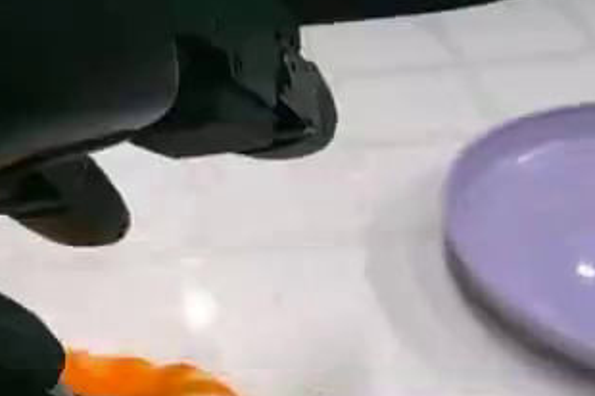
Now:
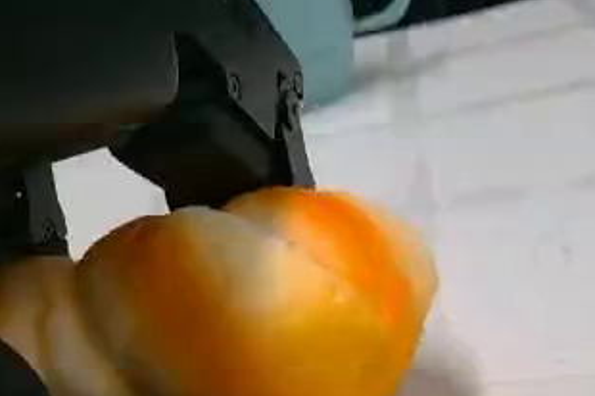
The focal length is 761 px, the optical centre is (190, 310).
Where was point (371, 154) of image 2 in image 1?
[156, 198]
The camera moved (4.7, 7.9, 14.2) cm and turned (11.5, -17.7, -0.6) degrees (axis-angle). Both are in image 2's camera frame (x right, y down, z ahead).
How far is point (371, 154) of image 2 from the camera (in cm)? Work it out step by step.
In image 1: (156, 198)
Lens distortion: small
Without the rotation = (156, 198) rotated by (-11.5, 17.7, 0.6) degrees = (396, 353)
Parallax in y = 353 − 154 = 199 px
Pixels from centre = 353 − 310 = 43 px
Depth = (focal length × move down − pixels from centre × move ahead) / parallax = (761 × 7.9 − 43 × 14.2) / 199 = (6011.9 − 610.6) / 199 = 5401.3 / 199 = 27.1 cm
